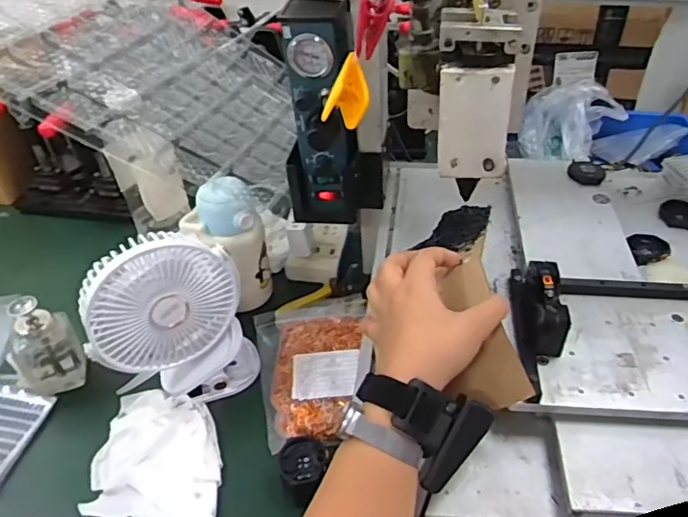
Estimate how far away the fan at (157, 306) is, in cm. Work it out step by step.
Endpoints: (85, 352), (256, 352)
Real size ≈ 18.6 cm
Size in the image = 256 - 85 = 171 px
Focal length ≈ 540 px
Depth = focal length · real size / size in the image = 540 · 18.6 / 171 = 58.7 cm
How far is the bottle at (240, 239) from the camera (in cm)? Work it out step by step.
Endpoints: (197, 189), (272, 293)
Real size ≈ 16.4 cm
Size in the image = √((272 - 197)² + (293 - 189)²) = 128 px
Depth = focal length · real size / size in the image = 540 · 16.4 / 128 = 69.2 cm
